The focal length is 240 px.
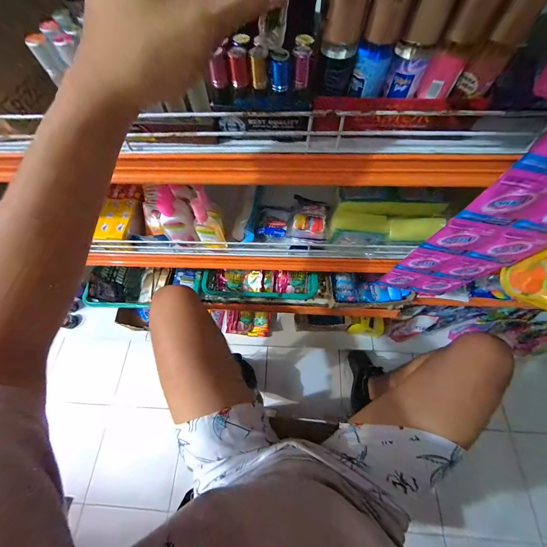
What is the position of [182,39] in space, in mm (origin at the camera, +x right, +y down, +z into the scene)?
(-51, -131, 136)

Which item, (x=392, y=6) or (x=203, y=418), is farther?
(x=203, y=418)

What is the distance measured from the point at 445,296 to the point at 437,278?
203 mm

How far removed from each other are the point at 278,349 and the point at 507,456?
876 mm

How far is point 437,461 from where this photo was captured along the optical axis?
1.285ft

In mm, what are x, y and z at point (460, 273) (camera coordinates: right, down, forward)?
(358, -1, 464)

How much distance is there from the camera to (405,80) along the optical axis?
228mm

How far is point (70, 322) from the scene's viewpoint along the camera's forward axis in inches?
37.94

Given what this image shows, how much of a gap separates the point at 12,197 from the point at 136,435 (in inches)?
43.63

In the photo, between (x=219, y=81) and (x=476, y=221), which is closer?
(x=219, y=81)

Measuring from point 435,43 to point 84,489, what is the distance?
4.474 feet

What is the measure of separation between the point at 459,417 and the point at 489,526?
0.899 m

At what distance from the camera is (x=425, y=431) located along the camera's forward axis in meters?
0.407

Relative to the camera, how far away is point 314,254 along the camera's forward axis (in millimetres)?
493

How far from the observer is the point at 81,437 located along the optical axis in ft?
2.966

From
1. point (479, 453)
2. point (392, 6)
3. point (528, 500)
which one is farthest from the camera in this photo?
point (479, 453)

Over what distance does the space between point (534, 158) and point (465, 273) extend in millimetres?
261

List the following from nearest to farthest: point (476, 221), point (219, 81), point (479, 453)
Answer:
point (219, 81)
point (476, 221)
point (479, 453)

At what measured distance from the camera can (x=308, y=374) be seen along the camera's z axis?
967 millimetres

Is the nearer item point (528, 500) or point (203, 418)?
point (203, 418)

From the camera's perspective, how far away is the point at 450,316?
0.816m

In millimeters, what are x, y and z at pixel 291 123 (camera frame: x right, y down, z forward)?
(19, -162, 262)

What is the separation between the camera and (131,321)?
35.73 inches
